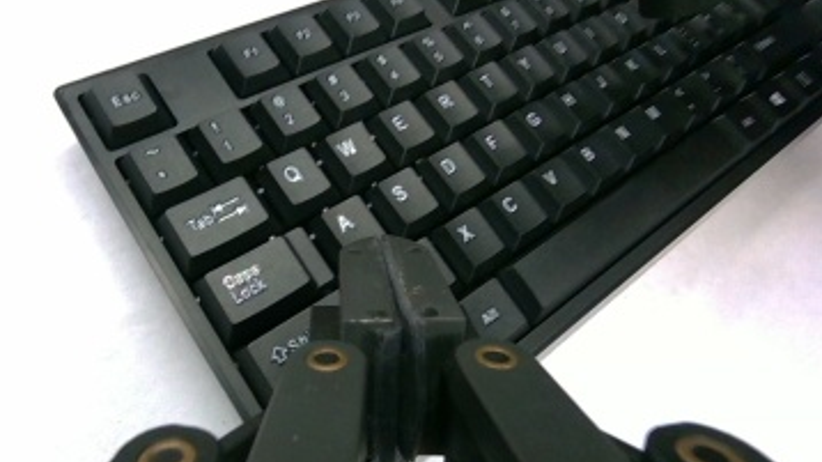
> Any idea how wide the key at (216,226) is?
Around 2.4 centimeters across.
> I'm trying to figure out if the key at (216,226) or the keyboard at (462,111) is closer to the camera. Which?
Pretty sure it's the key.
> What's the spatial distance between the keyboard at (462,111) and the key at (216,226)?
About 8.3 centimeters apart.
